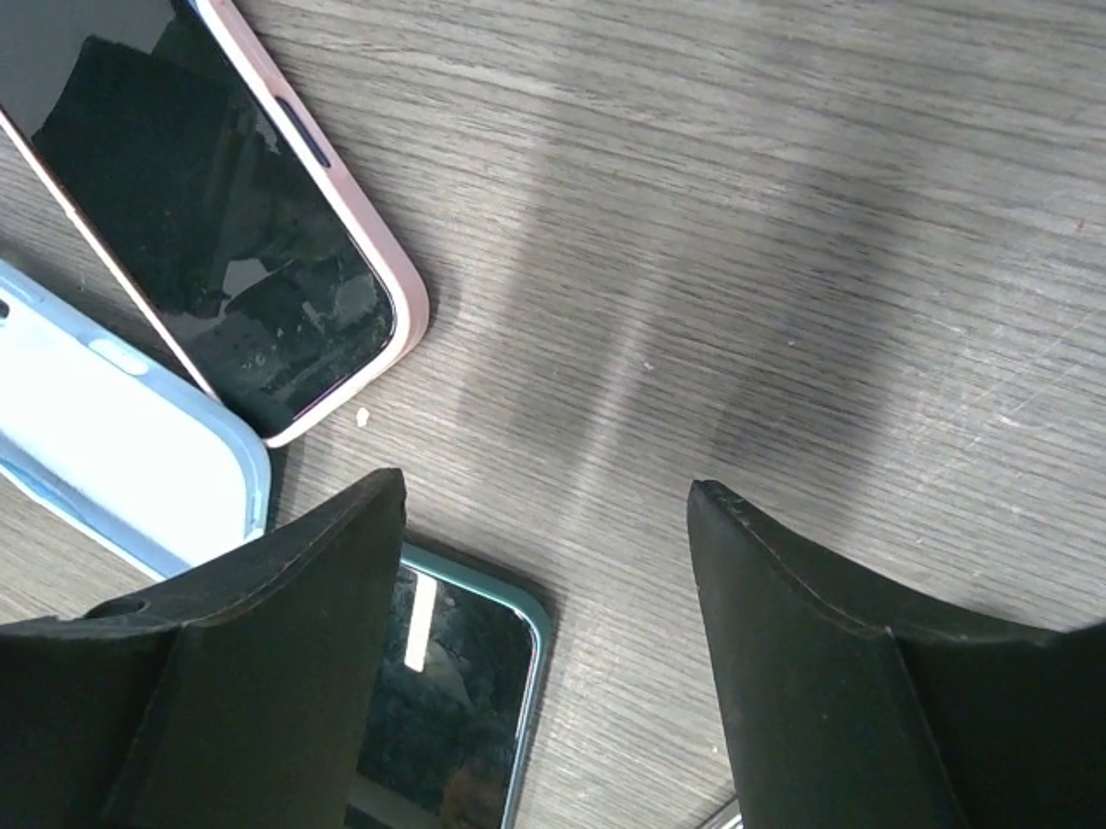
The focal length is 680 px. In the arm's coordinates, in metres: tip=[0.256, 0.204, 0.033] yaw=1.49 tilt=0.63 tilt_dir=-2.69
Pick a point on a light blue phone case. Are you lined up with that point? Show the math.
Light blue phone case: pixel (121, 448)
Going straight down, the gripper lands at: (573, 460)
Error right in the image ~ -0.161 m
Error up in the image ~ -0.020 m
Image right, in the arm's axes = (cos(yaw), sin(yaw)) = (cos(1.49), sin(1.49)) = (0.081, 0.997)
Image up, in the arm's axes = (-sin(yaw), cos(yaw)) = (-0.997, 0.081)
Move = error right * image right + error up * image up = -0.161 * (0.081, 0.997) + (-0.020) * (-0.997, 0.081) = (0.007, -0.162) m
Target = tip + move = (0.256, 0.204) + (0.007, -0.162) = (0.263, 0.042) m
Distance to move = sqrt(0.007**2 + (-0.162)**2) = 0.162 m
Lined up (within 0.02 m)? 0.162 >= 0.02, so no
